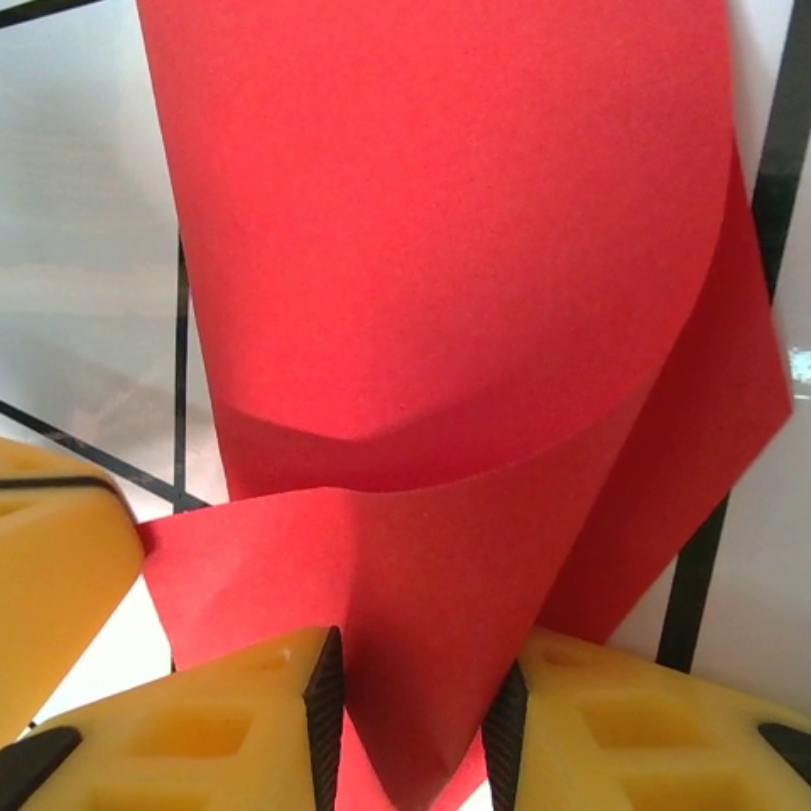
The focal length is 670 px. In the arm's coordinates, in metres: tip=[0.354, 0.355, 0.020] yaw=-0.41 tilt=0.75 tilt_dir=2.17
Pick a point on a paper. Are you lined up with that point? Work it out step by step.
Paper: at (494, 370)
Where the gripper would land if lowered vertically: (416, 658)
Error right in the image ≈ 0.011 m
Error up in the image ≈ 0.040 m
Image right, in the arm's axes = (cos(yaw), sin(yaw)) = (cos(-0.41), sin(-0.41)) = (0.917, -0.399)
Image up, in the arm's axes = (-sin(yaw), cos(yaw)) = (0.399, 0.917)
Move = error right × image right + error up × image up = 0.011 × (0.917, -0.399) + 0.040 × (0.399, 0.917) = (0.026, 0.032) m
Goal = tip + move = (0.354, 0.355) + (0.026, 0.032) = (0.380, 0.387) m
Distance to move = √(0.026² + 0.032²) = 0.041 m
Lined up (within 0.02 m)? 0.041 ≥ 0.02, so no
